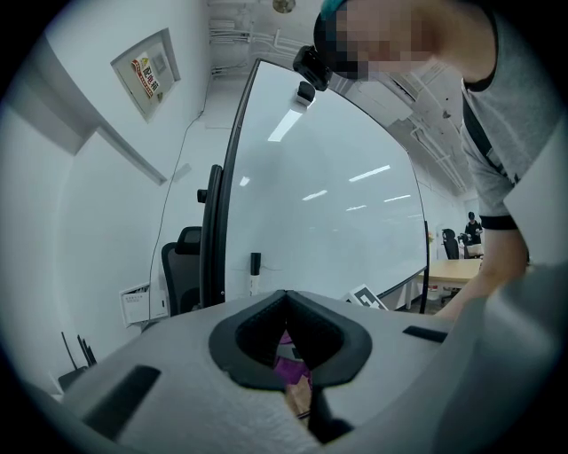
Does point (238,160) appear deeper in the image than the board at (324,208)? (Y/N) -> N.
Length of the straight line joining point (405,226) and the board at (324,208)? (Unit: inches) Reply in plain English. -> Between point (405,226) and the board at (324,208), the distance is 20.4in.
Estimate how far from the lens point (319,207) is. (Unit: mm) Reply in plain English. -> The depth of point (319,207) is 310mm.
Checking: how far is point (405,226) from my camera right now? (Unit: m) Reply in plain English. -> The camera is separated from point (405,226) by 0.509m.
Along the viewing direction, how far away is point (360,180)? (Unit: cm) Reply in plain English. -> The z-distance from the camera to point (360,180) is 39.6cm.
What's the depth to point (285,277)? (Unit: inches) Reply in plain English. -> The estimated depth of point (285,277) from the camera is 10.0in.
